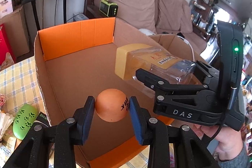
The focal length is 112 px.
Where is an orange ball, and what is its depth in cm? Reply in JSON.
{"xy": [112, 108], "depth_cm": 10.6}
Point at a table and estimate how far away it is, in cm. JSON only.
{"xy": [22, 70], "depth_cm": 23.9}
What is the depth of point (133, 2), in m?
0.755
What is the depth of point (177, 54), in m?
0.452
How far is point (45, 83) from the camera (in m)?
0.171
